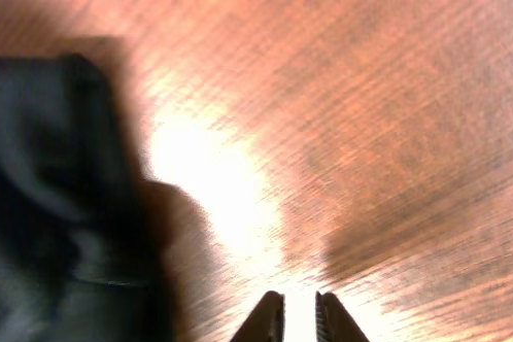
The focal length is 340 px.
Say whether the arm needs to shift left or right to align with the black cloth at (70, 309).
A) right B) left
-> B)
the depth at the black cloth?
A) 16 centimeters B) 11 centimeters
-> B)
